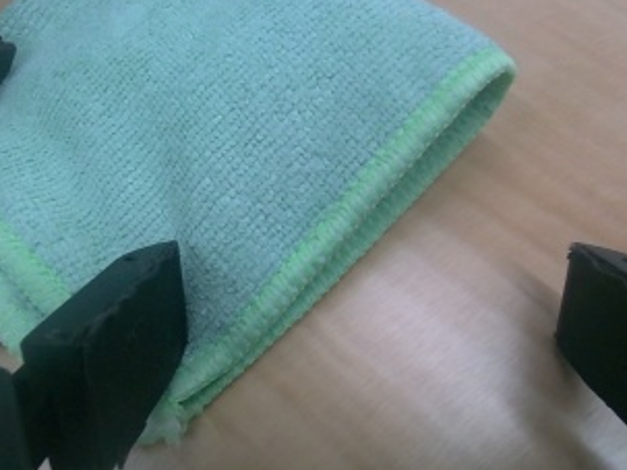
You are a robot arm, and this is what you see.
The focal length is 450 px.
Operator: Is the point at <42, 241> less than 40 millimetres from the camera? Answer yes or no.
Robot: no
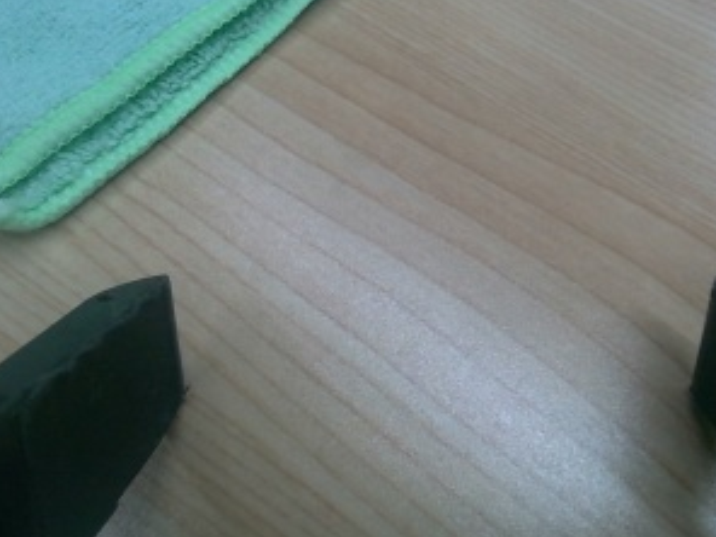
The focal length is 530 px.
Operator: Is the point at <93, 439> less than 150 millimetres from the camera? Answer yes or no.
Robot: yes
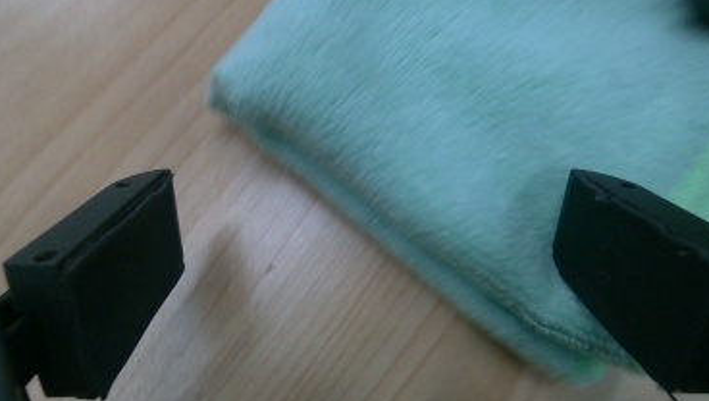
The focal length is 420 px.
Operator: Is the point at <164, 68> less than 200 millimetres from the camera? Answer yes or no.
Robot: yes
